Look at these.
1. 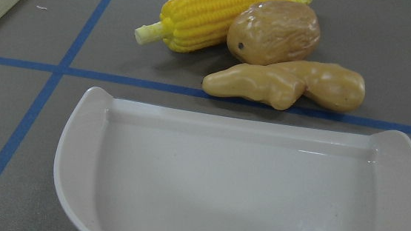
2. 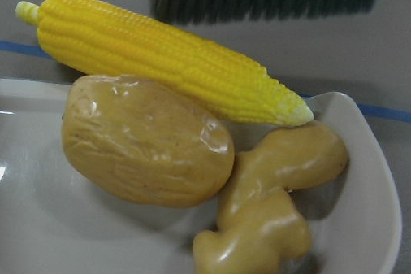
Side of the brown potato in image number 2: left.
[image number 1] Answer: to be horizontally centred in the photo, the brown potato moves left.
